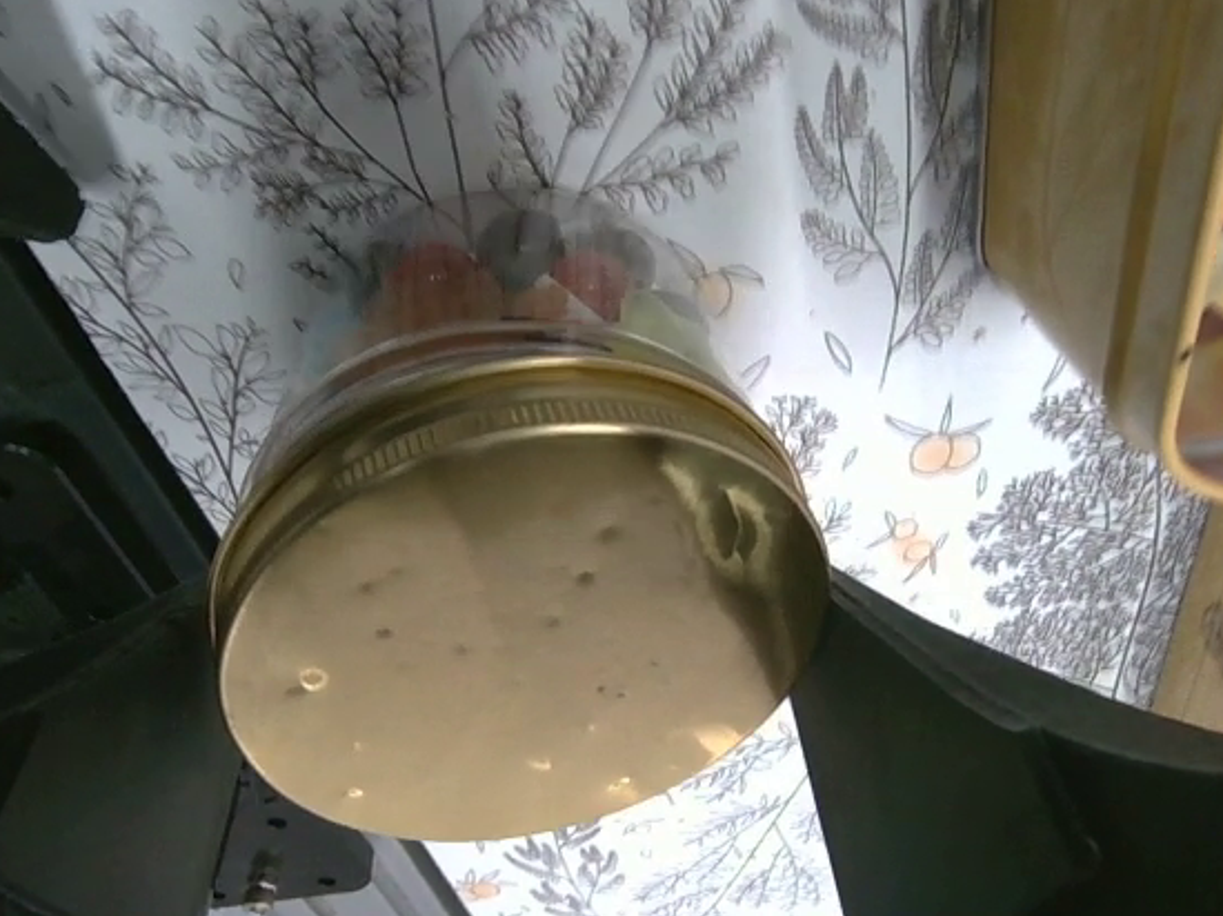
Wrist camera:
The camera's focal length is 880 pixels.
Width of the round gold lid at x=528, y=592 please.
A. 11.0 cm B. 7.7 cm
B
